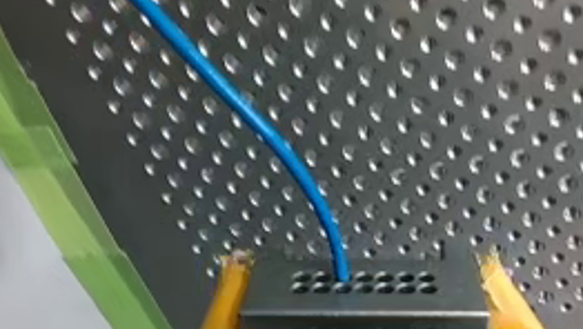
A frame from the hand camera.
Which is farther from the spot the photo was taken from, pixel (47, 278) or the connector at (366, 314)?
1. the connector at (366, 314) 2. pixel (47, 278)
2
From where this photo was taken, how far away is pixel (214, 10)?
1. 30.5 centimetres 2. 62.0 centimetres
1
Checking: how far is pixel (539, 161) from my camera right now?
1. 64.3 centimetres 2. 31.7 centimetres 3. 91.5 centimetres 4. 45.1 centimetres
2
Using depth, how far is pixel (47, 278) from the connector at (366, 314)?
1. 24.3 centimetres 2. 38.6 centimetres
2
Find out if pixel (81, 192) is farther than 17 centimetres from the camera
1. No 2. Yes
2
